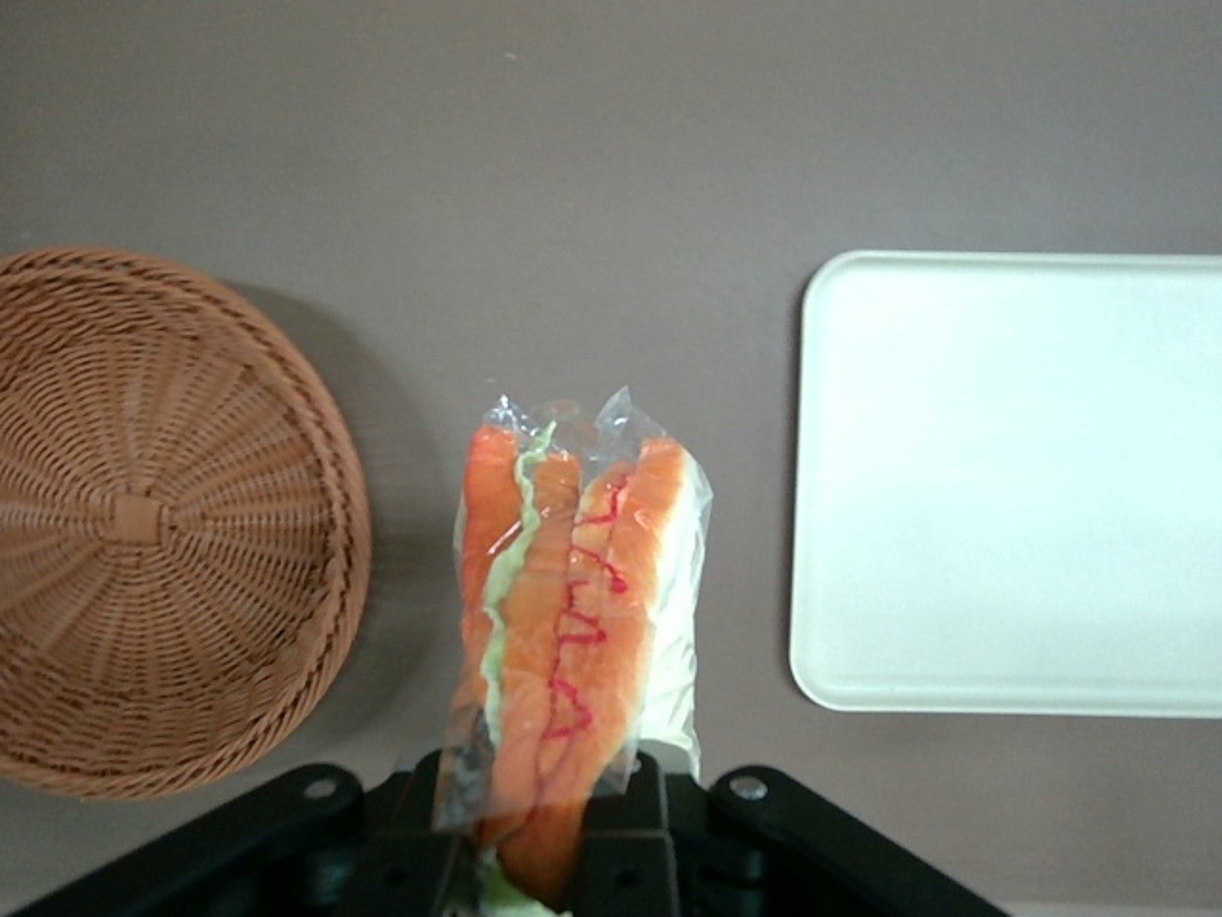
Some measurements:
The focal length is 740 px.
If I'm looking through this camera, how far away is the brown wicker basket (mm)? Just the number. 424
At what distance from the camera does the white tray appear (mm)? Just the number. 431
